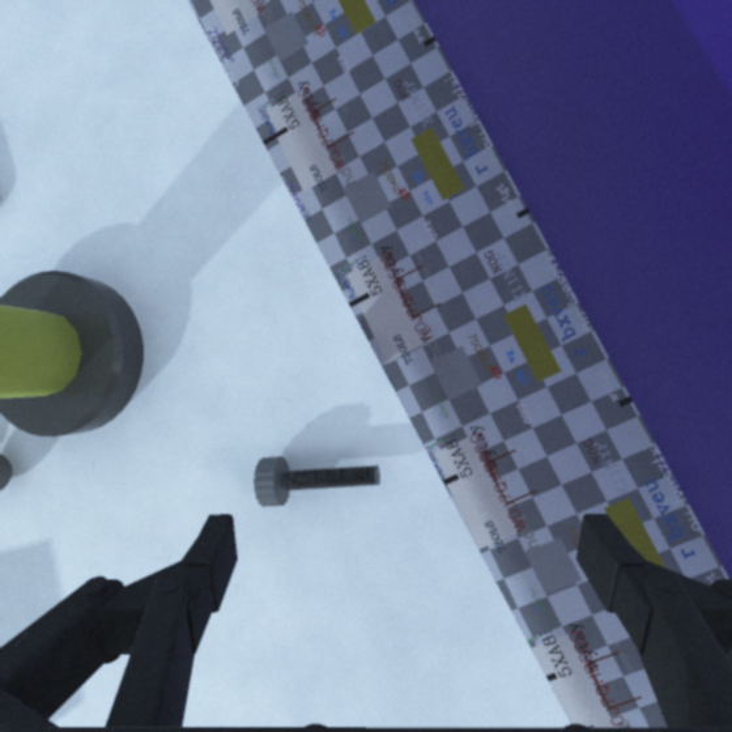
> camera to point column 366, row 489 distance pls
Somewhere near 23.9cm.
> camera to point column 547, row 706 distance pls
Somewhere near 22.1cm.
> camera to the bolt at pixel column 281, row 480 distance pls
Somewhere near 23.1cm.
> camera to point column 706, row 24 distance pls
Somewhere near 31.7cm.
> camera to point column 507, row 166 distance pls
Somewhere near 86.3cm.
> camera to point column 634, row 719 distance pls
Somewhere near 81.4cm.
